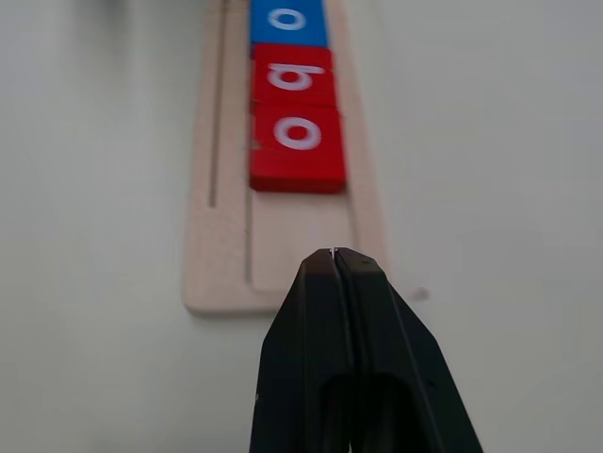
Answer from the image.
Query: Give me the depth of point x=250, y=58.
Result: 148 millimeters
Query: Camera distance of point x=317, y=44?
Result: 150 millimeters
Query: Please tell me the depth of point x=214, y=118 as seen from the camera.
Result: 137 millimeters
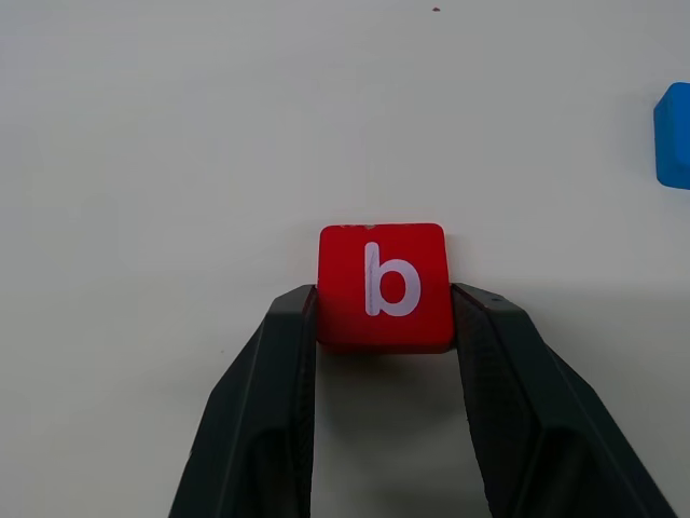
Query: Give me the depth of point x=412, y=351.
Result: 97 millimeters
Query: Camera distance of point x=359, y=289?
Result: 98 millimeters
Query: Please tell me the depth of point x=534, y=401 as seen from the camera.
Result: 61 millimeters
